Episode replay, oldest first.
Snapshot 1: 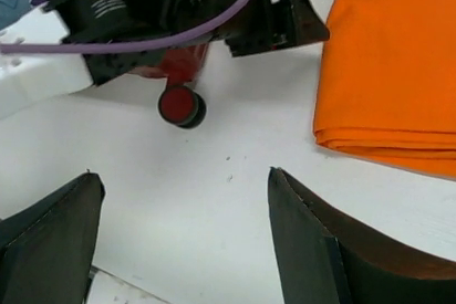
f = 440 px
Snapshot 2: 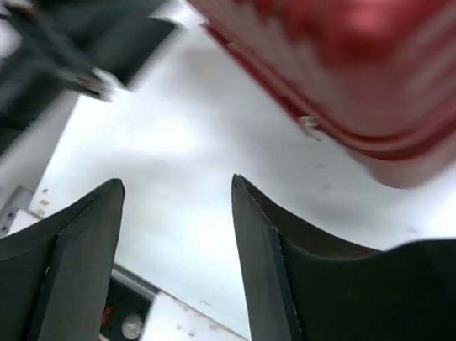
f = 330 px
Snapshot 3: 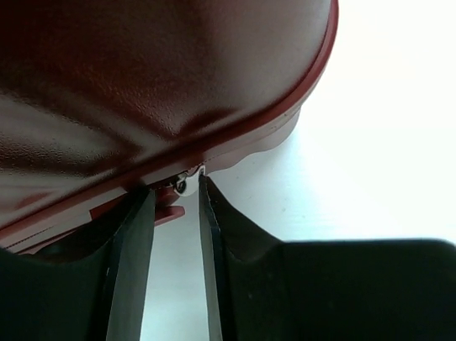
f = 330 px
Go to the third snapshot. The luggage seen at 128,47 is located 4 inches from the end effector's fingertips.
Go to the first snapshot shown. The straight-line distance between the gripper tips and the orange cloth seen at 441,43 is 17 inches.
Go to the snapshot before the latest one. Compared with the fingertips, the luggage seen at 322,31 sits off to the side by 3 inches right.
